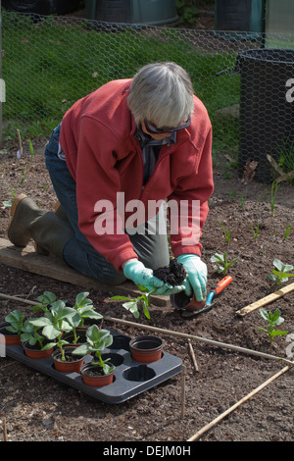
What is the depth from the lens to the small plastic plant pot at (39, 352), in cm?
245.3
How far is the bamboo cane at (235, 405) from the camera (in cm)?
223.0
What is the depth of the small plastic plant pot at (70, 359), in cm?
236.5
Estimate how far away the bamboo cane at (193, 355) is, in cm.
256.4
